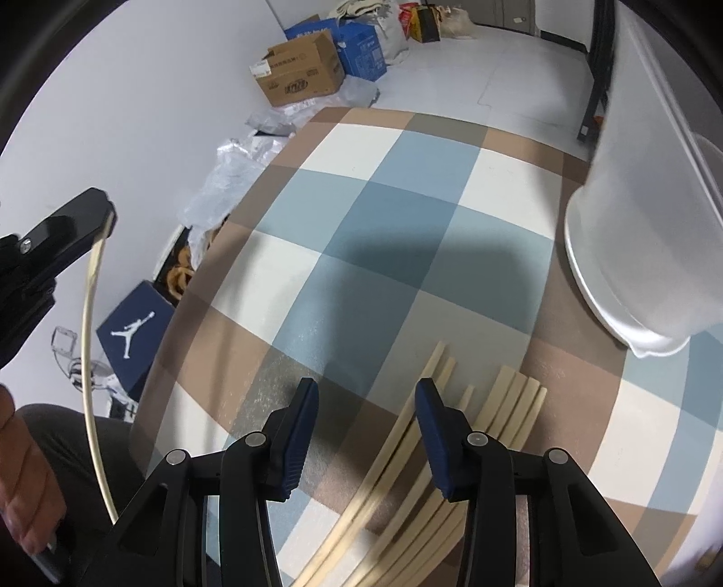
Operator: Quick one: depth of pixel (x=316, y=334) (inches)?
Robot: 5.9
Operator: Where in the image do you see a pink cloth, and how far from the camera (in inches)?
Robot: no pink cloth in this image
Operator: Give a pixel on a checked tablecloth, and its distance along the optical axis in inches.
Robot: (x=371, y=226), 6.5 inches
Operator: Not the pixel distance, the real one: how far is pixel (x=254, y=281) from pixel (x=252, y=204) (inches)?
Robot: 2.9
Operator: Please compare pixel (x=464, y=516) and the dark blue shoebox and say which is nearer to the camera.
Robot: pixel (x=464, y=516)
